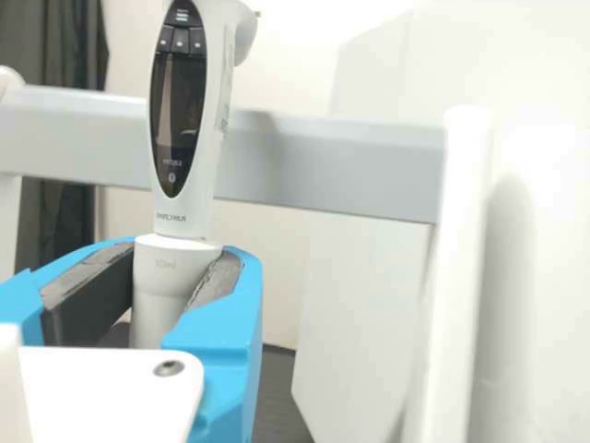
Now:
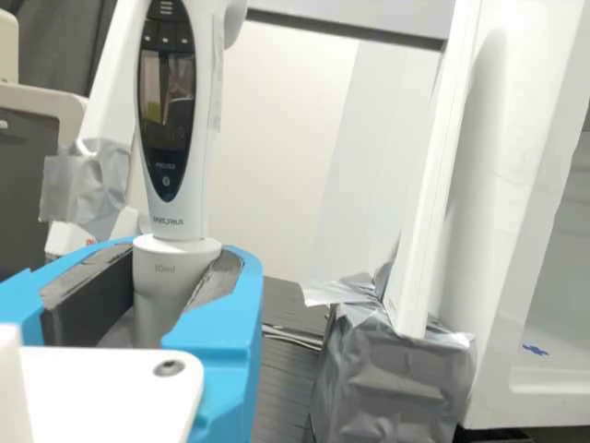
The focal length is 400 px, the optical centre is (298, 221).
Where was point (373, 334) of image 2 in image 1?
out of view
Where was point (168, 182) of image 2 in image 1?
moved
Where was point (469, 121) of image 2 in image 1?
[481, 305]
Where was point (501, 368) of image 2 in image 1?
out of view
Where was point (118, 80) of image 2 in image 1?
out of view
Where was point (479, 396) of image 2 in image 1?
out of view
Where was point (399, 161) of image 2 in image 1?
[388, 310]
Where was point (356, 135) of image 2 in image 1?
[335, 230]
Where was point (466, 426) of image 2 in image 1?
out of view
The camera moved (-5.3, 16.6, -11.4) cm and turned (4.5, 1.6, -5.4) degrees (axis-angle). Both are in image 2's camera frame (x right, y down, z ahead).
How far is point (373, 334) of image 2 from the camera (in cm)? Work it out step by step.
In image 1: out of view, so can't triangulate
Estimated depth ~ 28.3 cm
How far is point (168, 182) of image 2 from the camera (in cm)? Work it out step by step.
In image 1: it moved, so can't triangulate
Estimated depth ~ 11.5 cm
